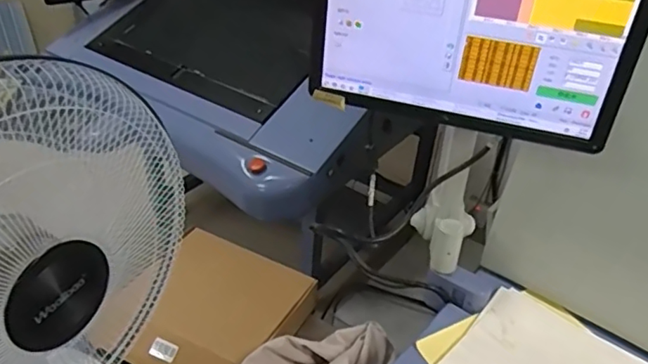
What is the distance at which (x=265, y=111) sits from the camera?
1543 millimetres

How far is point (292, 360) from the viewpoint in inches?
37.72

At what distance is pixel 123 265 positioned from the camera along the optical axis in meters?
0.838

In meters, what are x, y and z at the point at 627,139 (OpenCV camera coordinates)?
(0.422, -0.059, 0.777)

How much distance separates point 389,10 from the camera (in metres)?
0.675

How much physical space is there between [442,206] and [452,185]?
0.039 meters

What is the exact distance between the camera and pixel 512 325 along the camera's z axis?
809 mm

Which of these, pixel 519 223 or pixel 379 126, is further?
pixel 379 126

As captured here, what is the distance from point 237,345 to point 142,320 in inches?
10.79

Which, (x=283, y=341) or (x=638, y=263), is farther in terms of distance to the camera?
(x=283, y=341)

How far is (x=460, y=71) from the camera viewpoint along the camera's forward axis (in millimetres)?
680

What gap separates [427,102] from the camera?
0.716 m

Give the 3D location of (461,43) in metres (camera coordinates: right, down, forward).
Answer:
(0.163, -0.165, 0.664)

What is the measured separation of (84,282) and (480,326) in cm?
53.4

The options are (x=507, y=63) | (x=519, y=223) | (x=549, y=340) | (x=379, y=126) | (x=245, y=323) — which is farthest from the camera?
(x=379, y=126)

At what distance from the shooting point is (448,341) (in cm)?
78.0

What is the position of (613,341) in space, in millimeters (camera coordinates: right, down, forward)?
(423, 233, 816)

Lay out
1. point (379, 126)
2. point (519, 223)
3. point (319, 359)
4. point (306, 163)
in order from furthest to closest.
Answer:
point (379, 126) → point (306, 163) → point (319, 359) → point (519, 223)

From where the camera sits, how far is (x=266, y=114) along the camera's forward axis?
1.535m

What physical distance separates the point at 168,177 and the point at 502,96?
47.3 cm

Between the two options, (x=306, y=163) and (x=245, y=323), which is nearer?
(x=245, y=323)

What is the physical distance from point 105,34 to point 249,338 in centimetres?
128.0

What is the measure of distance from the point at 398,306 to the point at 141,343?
72.8 cm
